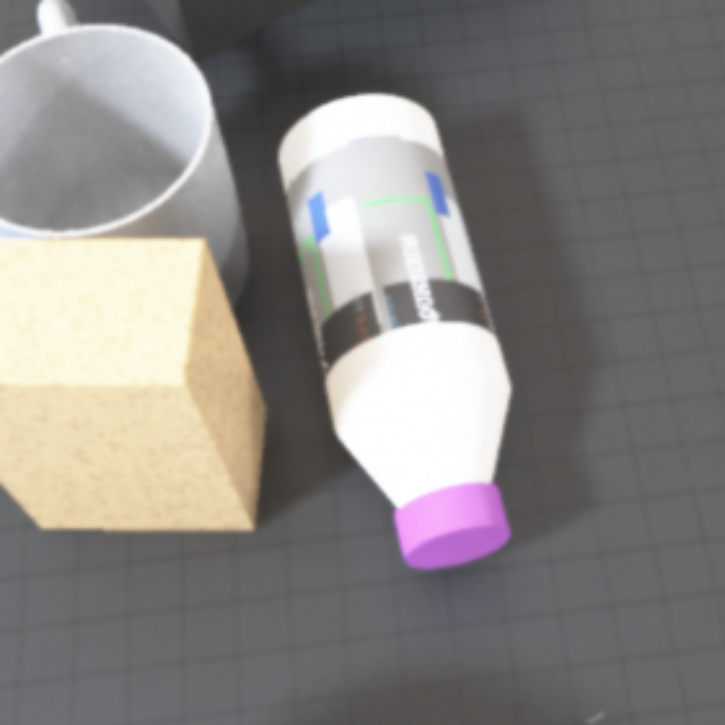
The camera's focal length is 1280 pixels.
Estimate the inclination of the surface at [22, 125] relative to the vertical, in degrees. Roughly 1 deg.
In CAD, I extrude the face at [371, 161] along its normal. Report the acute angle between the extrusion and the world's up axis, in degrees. Roughly 3 deg.
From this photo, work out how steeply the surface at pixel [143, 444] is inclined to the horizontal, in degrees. Roughly 90 deg.
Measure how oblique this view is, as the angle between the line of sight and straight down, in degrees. Roughly 26 deg.
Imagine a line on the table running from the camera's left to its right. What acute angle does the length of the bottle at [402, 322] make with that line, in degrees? Roughly 78 deg.
